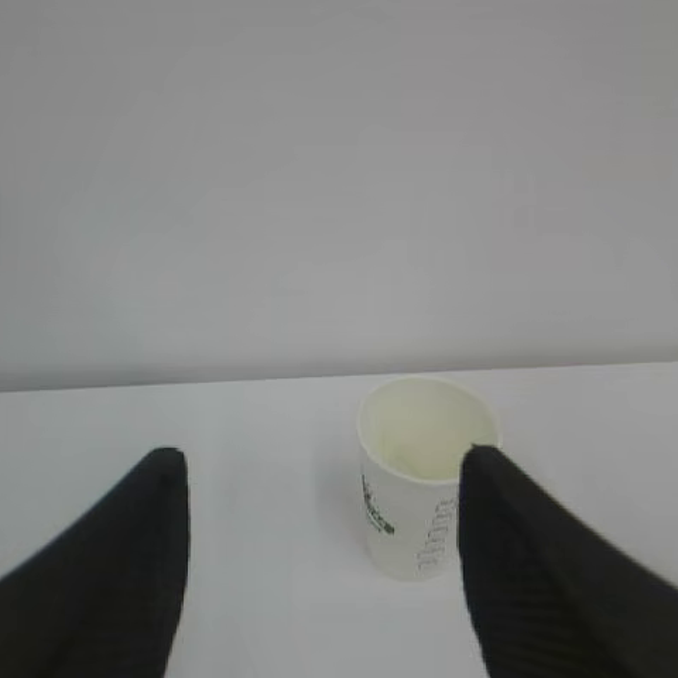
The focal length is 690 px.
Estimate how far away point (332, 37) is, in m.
0.449
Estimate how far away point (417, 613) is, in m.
0.439
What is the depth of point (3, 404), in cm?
58.3
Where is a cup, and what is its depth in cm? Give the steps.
Position in the image: (418, 423)
Edge pixels: (424, 377), (439, 570)
Size in pixels = sqrt((439 - 424)^2 + (570 - 377)^2) = 194 px
True size ≈ 12.6 cm
Depth = focal length * true size / size in pixels = 690 * 12.6 / 194 = 44.8 cm
